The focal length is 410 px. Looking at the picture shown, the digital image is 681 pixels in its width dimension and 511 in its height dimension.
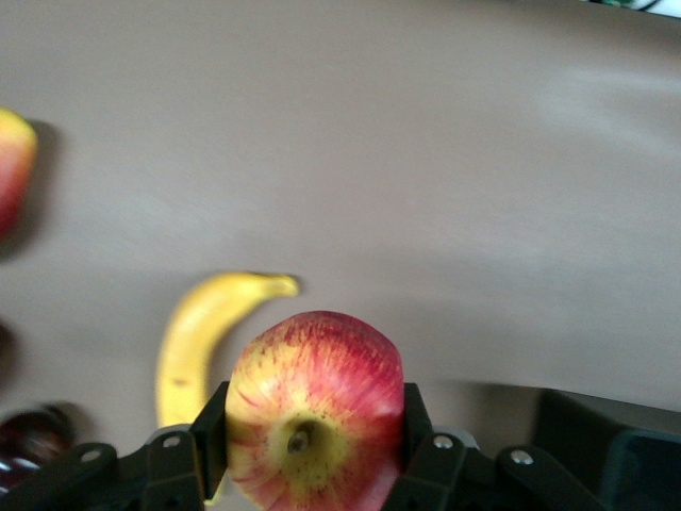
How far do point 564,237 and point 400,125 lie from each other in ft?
0.557

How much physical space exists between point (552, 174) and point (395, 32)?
0.582 feet

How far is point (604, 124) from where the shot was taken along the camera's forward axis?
349mm

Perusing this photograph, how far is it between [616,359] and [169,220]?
398mm

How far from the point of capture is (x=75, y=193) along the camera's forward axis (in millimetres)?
327

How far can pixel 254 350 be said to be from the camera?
140mm

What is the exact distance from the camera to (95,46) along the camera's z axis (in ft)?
1.062

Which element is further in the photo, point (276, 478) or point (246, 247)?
point (246, 247)

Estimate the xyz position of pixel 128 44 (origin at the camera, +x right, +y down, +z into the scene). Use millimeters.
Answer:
(-172, -172, 325)

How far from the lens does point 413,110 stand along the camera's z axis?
0.340 meters

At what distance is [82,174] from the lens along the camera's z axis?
0.327 metres

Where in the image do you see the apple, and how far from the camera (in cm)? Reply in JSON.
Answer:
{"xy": [316, 407], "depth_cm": 12.9}

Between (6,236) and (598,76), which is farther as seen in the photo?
(598,76)

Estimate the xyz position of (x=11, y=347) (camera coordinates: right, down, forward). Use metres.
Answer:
(-0.268, 0.070, 0.329)

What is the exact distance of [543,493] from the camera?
92mm

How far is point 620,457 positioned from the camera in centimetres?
25.5

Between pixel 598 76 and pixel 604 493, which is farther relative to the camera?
pixel 598 76

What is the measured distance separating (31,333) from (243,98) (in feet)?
0.838
